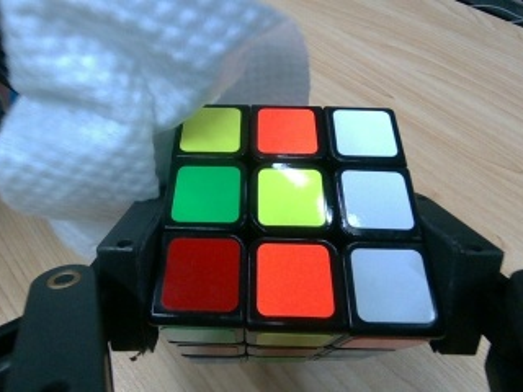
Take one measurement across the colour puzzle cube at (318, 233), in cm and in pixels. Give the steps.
Physical size: about 5.6 cm
Endpoints: (164, 233), (420, 233)
Size in pixels = 420 - 164 = 256 px
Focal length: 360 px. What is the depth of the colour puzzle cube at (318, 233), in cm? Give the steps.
Distance from the camera = focal length * physical size / size in pixels = 360 * 5.6 / 256 = 7.9 cm
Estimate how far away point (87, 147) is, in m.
0.08
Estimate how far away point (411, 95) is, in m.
0.27
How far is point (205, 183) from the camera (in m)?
0.08
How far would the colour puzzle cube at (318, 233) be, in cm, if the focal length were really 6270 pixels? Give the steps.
Distance from the camera = focal length * physical size / size in pixels = 6270 * 5.6 / 256 = 137.2 cm
